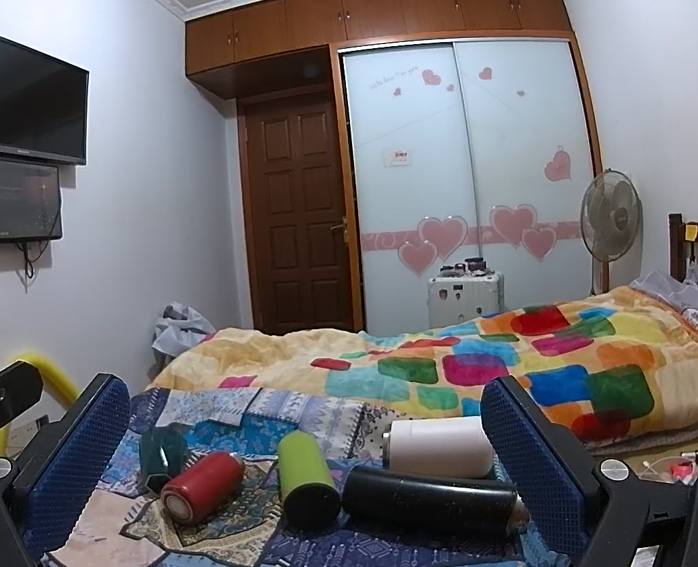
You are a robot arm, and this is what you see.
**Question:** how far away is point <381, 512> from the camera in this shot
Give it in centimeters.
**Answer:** 40.6 cm

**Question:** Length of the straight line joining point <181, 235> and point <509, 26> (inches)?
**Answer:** 95.9 in

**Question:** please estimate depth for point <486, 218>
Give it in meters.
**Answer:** 2.300 m

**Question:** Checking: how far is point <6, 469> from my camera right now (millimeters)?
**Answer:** 58 mm

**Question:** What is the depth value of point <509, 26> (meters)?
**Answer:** 2.100 m

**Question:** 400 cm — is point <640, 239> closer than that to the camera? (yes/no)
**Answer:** yes

